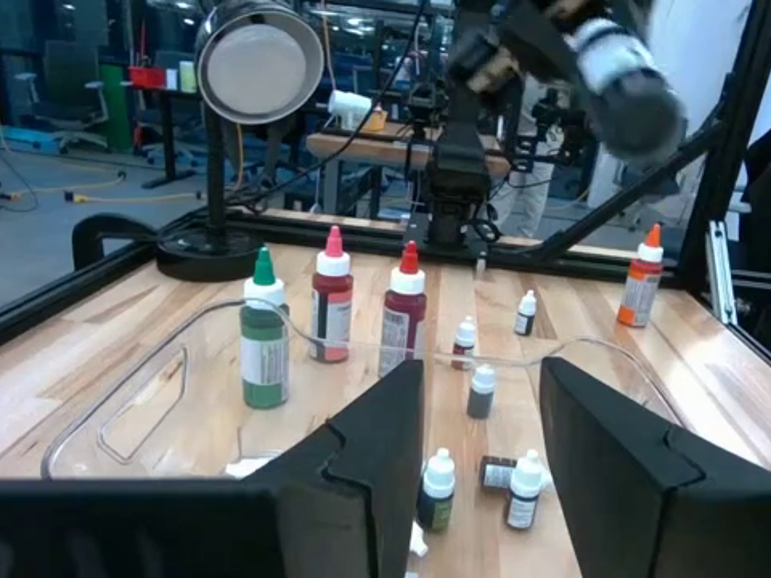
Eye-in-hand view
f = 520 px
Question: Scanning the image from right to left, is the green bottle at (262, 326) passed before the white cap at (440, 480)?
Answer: No

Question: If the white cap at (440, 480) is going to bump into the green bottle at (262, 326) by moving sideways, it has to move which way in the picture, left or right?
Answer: Left

